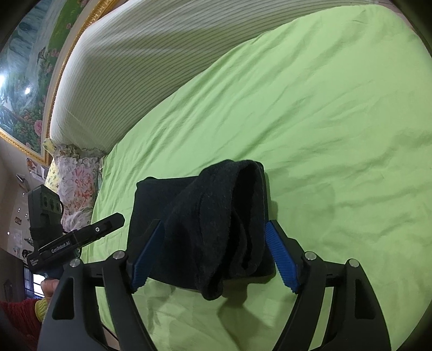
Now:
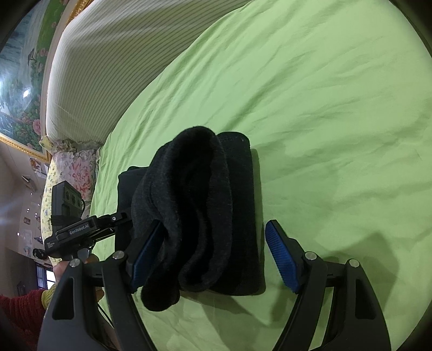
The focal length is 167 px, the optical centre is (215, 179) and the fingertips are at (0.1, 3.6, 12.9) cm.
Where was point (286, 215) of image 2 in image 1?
[288, 220]
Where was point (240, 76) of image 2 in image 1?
[252, 109]
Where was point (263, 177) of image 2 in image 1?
[271, 194]
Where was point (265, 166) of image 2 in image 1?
[273, 186]
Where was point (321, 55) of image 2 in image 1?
[319, 99]
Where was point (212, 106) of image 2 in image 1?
[227, 133]
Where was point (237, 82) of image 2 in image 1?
[250, 115]
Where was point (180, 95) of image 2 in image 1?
[194, 118]
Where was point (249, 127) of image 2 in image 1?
[260, 155]
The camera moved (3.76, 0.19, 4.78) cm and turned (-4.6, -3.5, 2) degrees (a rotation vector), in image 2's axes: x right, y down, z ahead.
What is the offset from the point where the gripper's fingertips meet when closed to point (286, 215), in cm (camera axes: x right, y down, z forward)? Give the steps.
In image 1: (288, 220)
Lens distortion: too large to triangulate
Depth ≈ 12.2 cm
Right of the camera ≈ 5.6 cm
Down from the camera ≈ 2.8 cm
From the fingertips = (right, down, depth) - fingertips = (5.6, 2.8, 12.2) - (0.1, 3.6, 12.9) = (5.5, -0.8, -0.7) cm
Is that point where the fingertips would close? no
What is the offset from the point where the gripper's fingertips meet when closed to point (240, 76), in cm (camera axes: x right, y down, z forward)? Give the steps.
In image 1: (252, 109)
Lens distortion: large, but it mostly cancels out here
Corrected for the turn = (252, 109) rotated by (4.6, 3.5, -2) degrees = (262, 90)
Disparity in x = 262 - 240 = 22 px
Pixels from centre = 262 - 215 = 47 px
Depth = (focal length × move right - pixels from centre × move ahead) / disparity = (167 × 3.76 - 47 × 4.78) / 22 = (627.92 - 224.66) / 22 = 403.26 / 22 = 18.3 cm
Right of the camera ≈ 3.1 cm
Down from the camera ≈ -13.3 cm
From the fingertips = (right, down, depth) - fingertips = (3.1, -13.3, 18.3) - (0.1, 3.6, 12.9) = (3.0, -16.9, 5.4) cm
Is that point where the fingertips would close? no
